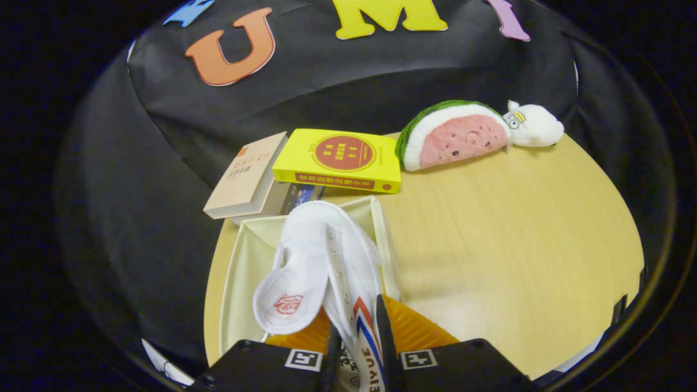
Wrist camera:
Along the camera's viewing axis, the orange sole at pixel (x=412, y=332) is 7.8 cm out.
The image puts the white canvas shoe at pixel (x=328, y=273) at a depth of 11.9 cm.
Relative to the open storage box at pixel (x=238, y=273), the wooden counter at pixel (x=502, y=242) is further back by 5.9 cm.
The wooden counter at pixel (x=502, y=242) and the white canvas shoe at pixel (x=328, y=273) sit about 32.0 cm from each other.
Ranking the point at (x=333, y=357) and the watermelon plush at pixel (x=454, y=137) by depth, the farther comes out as the watermelon plush at pixel (x=454, y=137).
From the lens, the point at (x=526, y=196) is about 32.3 cm away.
